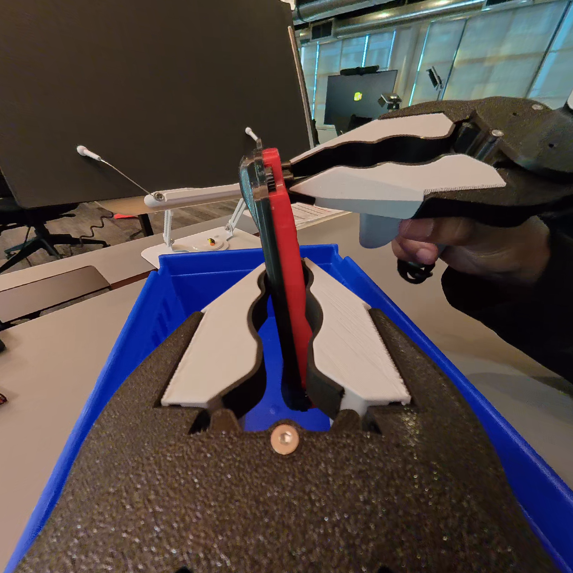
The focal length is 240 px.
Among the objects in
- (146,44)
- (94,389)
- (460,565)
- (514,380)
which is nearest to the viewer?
(460,565)

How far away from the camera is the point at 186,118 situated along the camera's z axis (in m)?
0.348

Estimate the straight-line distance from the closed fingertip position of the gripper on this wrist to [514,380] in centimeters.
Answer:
30.0

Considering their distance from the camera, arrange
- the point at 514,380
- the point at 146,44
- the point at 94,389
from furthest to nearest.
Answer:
1. the point at 146,44
2. the point at 514,380
3. the point at 94,389

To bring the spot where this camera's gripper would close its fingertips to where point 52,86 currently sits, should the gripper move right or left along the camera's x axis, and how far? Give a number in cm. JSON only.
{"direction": "left", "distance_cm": 26.0}

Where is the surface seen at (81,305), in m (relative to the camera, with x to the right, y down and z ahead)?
(-0.297, 0.027, 0.349)

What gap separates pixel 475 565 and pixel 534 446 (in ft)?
0.896

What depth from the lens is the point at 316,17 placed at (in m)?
4.632

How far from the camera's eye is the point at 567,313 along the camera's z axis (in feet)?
0.573

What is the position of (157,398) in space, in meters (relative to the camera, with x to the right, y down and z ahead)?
(-0.034, 0.030, 0.064)

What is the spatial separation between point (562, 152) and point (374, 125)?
0.298 feet

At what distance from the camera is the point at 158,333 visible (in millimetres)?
217

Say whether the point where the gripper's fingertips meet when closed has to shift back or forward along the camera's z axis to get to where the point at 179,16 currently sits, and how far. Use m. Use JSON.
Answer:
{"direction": "forward", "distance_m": 0.178}

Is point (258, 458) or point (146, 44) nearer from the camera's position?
point (258, 458)

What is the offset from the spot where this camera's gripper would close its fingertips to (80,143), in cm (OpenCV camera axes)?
(-24.3, -15.4, 13.1)

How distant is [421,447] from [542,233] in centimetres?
19.3

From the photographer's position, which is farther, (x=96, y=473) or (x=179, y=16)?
(x=179, y=16)

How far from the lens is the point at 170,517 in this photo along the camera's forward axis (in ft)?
0.135

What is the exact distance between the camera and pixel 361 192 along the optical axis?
0.386ft

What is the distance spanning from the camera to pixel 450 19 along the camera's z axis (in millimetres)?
4422

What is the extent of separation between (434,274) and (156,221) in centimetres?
282.8

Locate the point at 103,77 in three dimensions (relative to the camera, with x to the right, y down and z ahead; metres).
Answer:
(-0.221, -0.253, 0.291)

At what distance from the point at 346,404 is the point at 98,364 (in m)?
0.308

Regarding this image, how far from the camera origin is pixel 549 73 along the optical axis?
4061mm

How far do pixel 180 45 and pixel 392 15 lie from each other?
21.971ft

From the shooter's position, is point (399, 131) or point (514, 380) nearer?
point (399, 131)

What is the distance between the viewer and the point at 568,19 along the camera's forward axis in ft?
12.294
